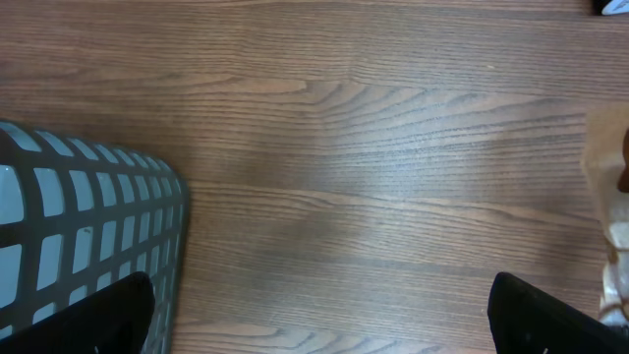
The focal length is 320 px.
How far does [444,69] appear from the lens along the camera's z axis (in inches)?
13.69

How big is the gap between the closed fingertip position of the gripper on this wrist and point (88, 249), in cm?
16.8

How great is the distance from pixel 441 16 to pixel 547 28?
0.113 meters

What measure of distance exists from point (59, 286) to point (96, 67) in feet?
1.000

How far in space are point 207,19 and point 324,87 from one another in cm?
15.7

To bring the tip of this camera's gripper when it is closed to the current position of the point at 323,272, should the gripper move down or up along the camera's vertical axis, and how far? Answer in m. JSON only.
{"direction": "down", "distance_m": 0.074}

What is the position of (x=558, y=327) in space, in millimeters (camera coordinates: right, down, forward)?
(50, 31, 66)

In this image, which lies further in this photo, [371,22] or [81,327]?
[371,22]

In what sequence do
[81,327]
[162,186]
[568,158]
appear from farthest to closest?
[568,158]
[162,186]
[81,327]

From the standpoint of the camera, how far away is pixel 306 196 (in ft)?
1.188

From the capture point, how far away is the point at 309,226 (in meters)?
0.363

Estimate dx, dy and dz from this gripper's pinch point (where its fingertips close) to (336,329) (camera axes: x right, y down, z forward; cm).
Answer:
(2.5, 14.0, 26.8)

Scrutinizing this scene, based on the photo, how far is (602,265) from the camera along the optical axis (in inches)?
13.45

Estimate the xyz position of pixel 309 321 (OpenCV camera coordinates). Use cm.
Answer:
(-0.8, 16.4, 36.6)

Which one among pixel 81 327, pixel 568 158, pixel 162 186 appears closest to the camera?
pixel 81 327

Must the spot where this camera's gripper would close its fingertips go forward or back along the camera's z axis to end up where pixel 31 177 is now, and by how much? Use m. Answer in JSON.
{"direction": "forward", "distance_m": 0.059}

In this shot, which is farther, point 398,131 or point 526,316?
point 398,131

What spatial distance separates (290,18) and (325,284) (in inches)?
11.97

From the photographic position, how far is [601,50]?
1.102 ft

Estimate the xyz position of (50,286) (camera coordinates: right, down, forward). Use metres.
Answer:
(-0.139, 0.057, 0.165)

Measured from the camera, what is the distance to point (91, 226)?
193 millimetres

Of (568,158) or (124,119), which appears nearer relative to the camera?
(568,158)

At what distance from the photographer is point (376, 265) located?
0.358m

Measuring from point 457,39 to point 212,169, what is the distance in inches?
12.16

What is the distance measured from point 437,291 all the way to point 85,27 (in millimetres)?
513

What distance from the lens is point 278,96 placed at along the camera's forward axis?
1.185ft

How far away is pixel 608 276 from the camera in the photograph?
330 millimetres
